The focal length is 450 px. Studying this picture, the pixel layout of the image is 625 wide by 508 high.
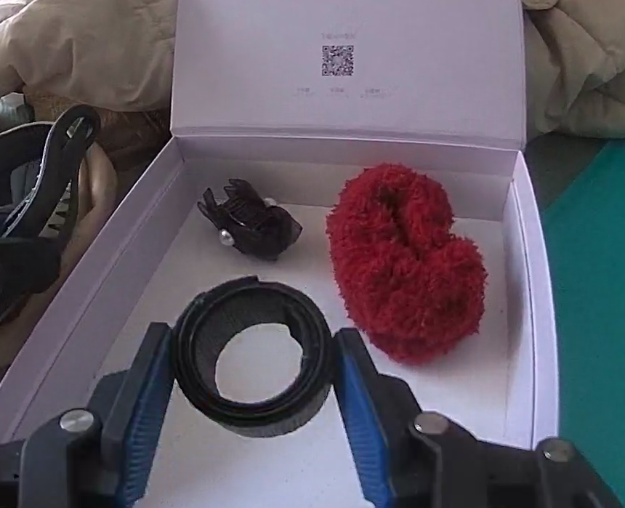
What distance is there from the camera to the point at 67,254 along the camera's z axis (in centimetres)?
23.2

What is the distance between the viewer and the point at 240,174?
29.3 cm

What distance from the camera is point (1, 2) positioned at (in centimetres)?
23.7

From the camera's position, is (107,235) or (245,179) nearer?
(107,235)

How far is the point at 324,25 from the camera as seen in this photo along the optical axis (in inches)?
9.57

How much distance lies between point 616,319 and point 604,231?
0.231 feet

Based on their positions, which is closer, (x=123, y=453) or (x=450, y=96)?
(x=123, y=453)

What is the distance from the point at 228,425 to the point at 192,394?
1.2cm

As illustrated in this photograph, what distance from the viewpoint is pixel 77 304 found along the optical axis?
20.8 cm

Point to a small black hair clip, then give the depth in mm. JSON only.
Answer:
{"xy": [251, 217], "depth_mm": 265}

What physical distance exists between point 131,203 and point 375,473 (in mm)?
216

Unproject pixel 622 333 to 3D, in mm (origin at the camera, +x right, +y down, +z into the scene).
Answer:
(182, 49, 212)

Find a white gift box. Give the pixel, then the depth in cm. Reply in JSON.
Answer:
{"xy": [79, 334], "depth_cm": 21.0}

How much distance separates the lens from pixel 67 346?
202 mm

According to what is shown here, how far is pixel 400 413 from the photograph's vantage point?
0.285 ft

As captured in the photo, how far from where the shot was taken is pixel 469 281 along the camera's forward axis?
19.1 cm

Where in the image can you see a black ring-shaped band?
(251, 371)

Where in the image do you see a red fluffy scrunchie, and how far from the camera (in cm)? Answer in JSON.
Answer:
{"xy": [404, 261], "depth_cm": 19.9}

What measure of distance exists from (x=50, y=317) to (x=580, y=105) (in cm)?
39.8

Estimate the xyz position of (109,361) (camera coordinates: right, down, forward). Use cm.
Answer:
(-11.4, 6.4, 23.1)

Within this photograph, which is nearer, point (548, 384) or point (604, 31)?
point (548, 384)
